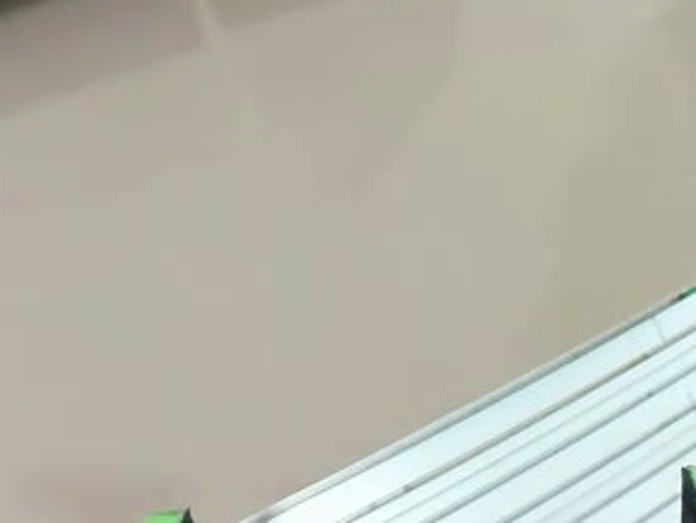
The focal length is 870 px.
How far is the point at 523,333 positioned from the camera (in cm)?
55.1

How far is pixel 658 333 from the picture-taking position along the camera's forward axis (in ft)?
2.365

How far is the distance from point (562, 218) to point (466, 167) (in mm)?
74

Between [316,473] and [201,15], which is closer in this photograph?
[316,473]

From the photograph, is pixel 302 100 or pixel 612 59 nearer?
pixel 302 100

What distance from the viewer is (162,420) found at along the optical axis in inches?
19.50

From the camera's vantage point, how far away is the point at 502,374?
1.779ft

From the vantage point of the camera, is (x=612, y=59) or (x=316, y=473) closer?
(x=316, y=473)

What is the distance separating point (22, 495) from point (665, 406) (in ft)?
1.699

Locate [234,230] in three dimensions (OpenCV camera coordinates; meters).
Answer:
(-0.069, -0.019, 0.528)

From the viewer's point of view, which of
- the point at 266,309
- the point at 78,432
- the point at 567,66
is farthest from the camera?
the point at 567,66

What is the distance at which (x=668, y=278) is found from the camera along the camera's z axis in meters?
0.581

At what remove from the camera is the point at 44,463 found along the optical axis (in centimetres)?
47.6

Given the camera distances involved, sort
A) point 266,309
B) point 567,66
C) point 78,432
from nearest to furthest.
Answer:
point 78,432 → point 266,309 → point 567,66

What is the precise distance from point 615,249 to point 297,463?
0.258 meters

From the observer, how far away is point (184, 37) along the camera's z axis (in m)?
0.547

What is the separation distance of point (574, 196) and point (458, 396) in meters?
0.161

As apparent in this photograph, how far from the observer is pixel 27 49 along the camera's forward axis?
0.524 metres

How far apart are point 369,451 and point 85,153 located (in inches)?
9.83

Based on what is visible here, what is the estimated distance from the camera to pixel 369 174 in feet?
1.814

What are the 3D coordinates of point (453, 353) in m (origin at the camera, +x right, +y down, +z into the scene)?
(0.065, 0.057, 0.539)

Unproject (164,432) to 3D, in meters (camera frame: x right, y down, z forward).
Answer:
(-0.107, 0.098, 0.495)

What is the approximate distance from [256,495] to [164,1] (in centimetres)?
31.7
